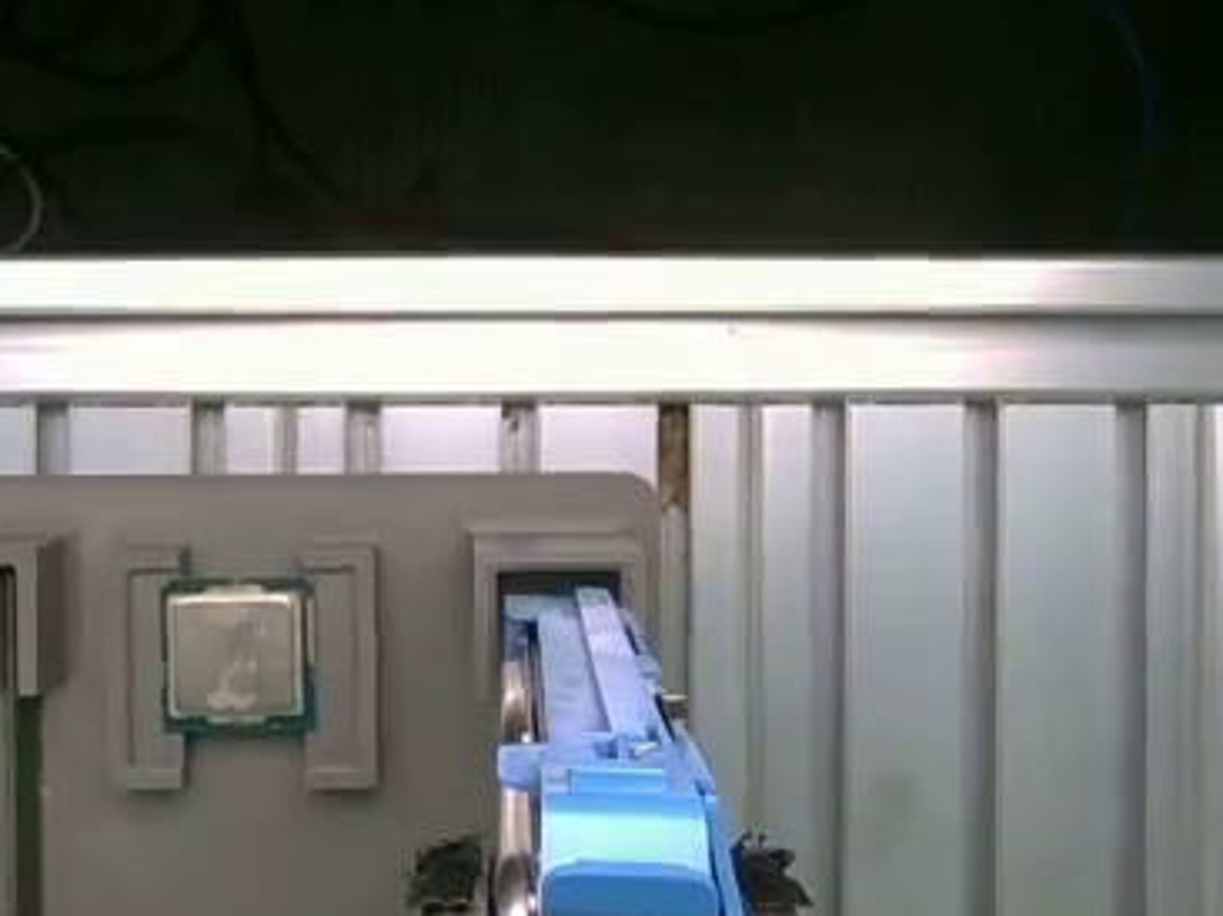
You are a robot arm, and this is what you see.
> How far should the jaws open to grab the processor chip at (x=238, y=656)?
3.6 centimetres
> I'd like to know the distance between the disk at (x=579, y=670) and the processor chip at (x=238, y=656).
13.9 centimetres
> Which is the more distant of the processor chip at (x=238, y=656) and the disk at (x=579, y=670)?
The processor chip
